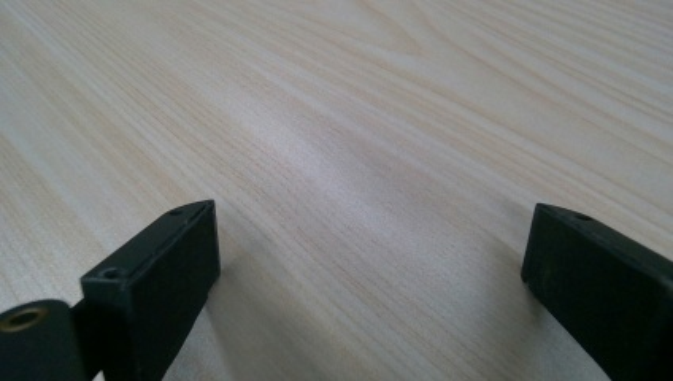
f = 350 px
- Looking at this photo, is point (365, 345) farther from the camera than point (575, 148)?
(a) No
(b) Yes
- a
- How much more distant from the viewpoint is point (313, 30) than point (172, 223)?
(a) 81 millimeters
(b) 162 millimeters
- a
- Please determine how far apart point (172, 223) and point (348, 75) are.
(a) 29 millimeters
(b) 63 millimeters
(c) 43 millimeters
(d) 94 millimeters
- d
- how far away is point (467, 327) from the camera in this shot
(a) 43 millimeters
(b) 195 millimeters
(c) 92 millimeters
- c
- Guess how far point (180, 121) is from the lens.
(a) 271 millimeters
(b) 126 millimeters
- b
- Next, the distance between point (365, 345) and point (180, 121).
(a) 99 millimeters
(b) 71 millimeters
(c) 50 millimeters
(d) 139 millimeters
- a
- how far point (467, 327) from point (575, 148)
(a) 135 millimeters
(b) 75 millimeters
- b
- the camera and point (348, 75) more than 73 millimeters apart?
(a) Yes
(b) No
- a
